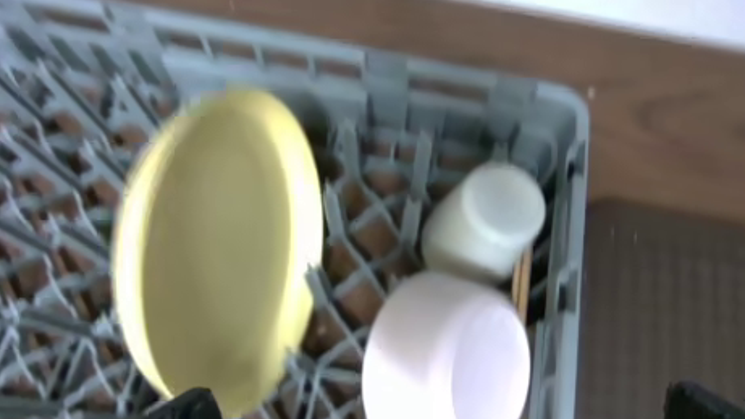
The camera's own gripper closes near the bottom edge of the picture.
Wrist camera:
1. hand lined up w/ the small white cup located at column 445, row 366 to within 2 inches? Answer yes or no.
no
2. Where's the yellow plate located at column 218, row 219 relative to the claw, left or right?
Looks like left.
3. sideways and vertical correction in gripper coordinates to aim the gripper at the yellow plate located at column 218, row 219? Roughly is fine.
You'd move 13 centimetres left and 6 centimetres down.
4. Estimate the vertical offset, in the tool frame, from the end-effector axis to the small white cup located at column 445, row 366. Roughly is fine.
It's 12 centimetres down.
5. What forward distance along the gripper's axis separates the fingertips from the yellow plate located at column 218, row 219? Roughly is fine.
21 centimetres in the pointing direction.
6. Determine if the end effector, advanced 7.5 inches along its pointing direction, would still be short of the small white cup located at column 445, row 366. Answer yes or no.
no
